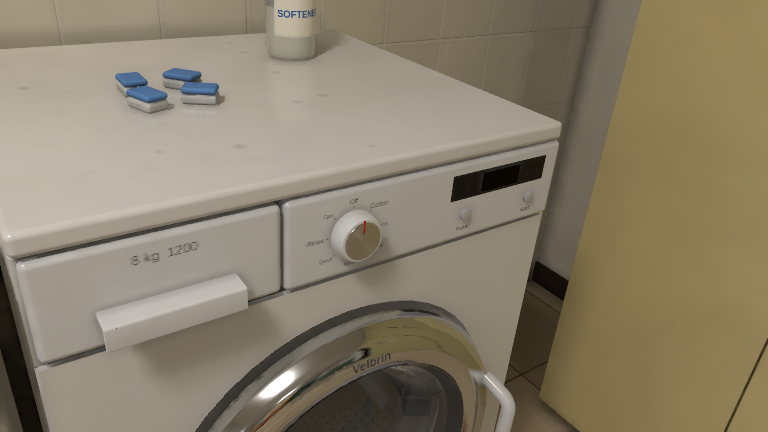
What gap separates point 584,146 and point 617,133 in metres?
0.582

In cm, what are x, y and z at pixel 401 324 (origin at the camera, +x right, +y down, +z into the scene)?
(2.0, 12.2, 69.1)

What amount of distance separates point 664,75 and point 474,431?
68.1cm

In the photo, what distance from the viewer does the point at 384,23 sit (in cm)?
125.3

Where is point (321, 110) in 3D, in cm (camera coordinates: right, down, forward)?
(-7.3, -12.4, 72.4)

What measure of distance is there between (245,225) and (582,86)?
1.378m

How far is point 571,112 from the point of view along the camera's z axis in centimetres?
174.3

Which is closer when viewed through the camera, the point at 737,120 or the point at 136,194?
the point at 136,194

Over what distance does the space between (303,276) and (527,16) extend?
1107 millimetres

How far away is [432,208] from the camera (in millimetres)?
678

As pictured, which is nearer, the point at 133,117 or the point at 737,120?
the point at 133,117

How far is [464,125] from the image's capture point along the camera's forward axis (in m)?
0.715

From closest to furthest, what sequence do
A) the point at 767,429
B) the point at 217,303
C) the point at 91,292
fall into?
the point at 91,292 → the point at 217,303 → the point at 767,429

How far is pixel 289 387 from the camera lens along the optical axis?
2.030 feet

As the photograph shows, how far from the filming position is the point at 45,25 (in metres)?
0.911

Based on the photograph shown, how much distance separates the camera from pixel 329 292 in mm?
648

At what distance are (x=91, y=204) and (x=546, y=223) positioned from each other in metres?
1.605

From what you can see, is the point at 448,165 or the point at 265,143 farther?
the point at 448,165

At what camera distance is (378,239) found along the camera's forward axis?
24.41 inches

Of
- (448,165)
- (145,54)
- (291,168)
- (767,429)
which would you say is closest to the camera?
(291,168)

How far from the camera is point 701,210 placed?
1062 millimetres

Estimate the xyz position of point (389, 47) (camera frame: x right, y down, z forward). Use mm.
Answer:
(11, -352, 1286)

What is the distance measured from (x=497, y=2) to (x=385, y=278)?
94.3cm
